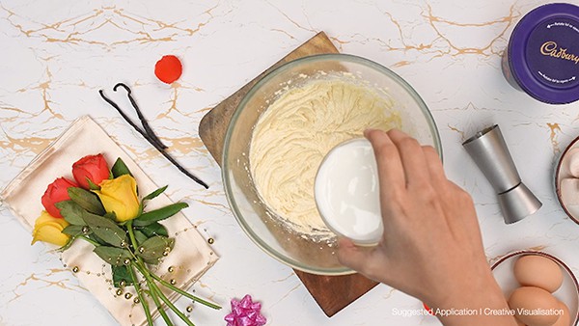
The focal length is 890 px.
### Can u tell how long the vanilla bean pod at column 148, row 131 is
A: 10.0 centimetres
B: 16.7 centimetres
B

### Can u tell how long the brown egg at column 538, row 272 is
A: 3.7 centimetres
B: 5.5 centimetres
B

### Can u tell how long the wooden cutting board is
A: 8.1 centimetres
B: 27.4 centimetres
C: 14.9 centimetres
B

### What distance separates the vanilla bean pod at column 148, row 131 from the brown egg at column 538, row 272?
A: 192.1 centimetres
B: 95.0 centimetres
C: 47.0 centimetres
C

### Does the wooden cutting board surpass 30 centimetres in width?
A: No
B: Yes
A

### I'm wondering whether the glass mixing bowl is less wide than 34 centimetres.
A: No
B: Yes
B

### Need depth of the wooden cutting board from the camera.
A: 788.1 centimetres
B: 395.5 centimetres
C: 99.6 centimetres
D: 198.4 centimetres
C

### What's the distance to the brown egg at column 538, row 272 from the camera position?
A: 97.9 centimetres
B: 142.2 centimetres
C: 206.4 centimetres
A

